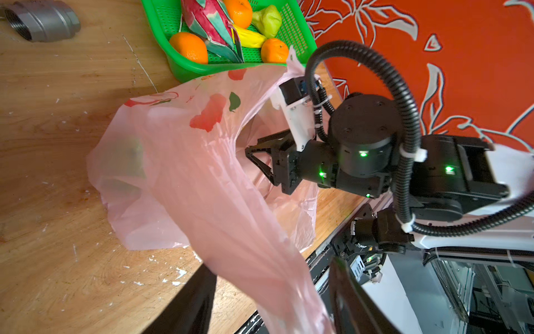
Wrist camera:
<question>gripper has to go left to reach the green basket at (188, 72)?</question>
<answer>Yes</answer>
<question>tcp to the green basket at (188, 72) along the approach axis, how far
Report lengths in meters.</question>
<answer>0.283 m</answer>
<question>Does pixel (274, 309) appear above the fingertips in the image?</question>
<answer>No</answer>
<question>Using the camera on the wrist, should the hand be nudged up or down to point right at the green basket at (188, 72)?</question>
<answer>Up</answer>
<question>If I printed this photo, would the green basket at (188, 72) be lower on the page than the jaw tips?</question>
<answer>No</answer>
